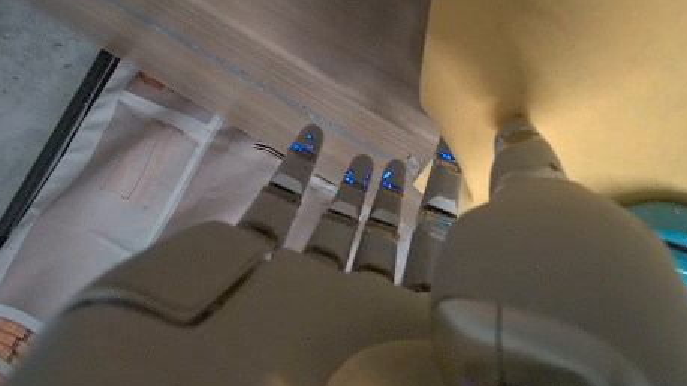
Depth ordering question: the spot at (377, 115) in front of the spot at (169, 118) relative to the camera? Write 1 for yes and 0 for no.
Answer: 1
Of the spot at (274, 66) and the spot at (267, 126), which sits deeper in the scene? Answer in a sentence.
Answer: The spot at (267, 126) is further.
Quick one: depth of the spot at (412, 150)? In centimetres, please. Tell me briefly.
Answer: Approximately 21.8 cm.
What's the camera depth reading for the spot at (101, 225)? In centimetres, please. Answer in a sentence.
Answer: The depth is 56.9 cm.
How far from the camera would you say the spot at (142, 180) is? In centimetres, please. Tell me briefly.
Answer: 57.4 cm.
